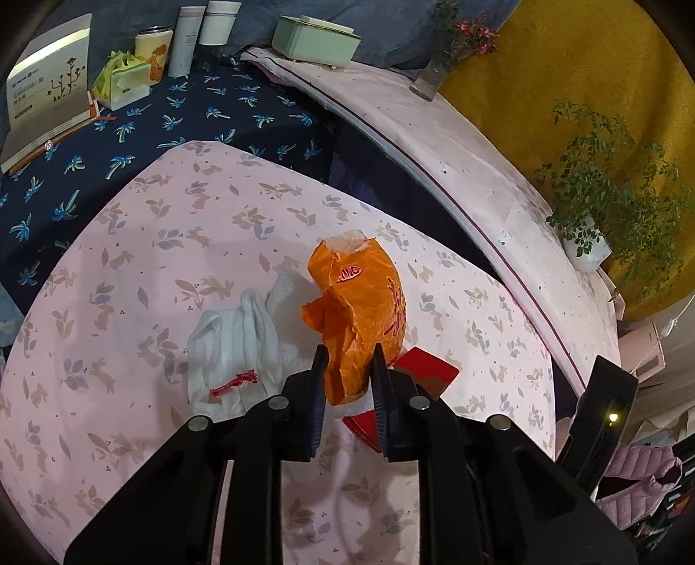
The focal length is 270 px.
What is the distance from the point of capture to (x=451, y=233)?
1.365 feet

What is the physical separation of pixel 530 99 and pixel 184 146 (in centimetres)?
104.0

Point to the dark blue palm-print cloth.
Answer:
[130,130]

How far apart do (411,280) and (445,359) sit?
94 mm

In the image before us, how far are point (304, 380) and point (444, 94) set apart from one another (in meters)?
1.174

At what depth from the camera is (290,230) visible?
26.8 cm

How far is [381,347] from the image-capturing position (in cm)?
11.7

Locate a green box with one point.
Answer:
(316,41)

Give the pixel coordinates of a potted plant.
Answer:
[586,243]

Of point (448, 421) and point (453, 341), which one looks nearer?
point (448, 421)

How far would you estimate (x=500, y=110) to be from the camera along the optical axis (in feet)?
2.402

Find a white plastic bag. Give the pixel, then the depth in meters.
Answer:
(226, 347), 0.165 meters

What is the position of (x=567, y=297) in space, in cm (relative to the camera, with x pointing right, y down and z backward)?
(47.6, 3.4, -43.8)

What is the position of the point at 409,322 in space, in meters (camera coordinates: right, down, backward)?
(0.062, 0.041, -0.264)

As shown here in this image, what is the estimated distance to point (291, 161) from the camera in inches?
21.41

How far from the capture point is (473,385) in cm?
25.9

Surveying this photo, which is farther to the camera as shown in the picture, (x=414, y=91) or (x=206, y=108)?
(x=414, y=91)

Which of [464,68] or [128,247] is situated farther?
[464,68]

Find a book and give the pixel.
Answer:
(47, 87)

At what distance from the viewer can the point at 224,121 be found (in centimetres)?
36.2

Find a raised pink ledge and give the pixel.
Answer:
(456, 165)

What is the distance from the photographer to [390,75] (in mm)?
742

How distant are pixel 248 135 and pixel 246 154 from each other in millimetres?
102
